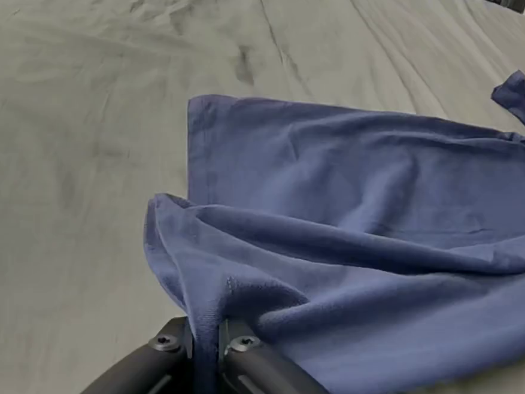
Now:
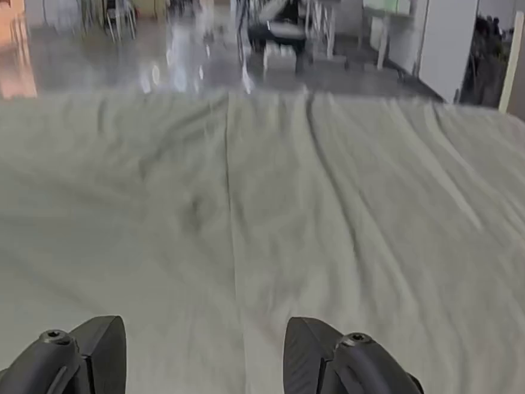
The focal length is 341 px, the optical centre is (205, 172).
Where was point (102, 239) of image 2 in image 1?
[144, 91]
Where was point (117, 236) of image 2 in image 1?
[162, 87]
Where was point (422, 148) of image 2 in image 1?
[458, 31]
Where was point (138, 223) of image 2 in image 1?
[183, 73]
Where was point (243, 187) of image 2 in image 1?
[291, 42]
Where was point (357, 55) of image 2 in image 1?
out of view
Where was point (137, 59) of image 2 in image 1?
out of view
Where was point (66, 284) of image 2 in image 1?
[110, 141]
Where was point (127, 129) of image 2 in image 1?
out of view
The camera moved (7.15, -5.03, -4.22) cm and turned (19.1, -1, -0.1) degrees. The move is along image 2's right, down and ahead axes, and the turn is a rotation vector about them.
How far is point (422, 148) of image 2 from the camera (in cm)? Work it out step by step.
Match in image 1: (458, 31)
Lens distortion: too large to triangulate
Estimated depth ≈ 65.7 cm
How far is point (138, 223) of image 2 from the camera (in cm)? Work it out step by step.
Match in image 1: (183, 73)
Lens distortion: small
Without the rotation = (183, 73) rotated by (-19.1, 1, 0.1) degrees = (190, 189)
Shift in x = 190 − 138 = 52 px
Pixels from centre = 190 − 205 = -15 px
Depth = (focal length × move right − pixels from centre × move ahead) ÷ shift = (341 × 7.15 − (-15) × (-4.22)) ÷ 52 = (2438.15 − 63.3) ÷ 52 = 2374.85 ÷ 52 = 45.7 cm
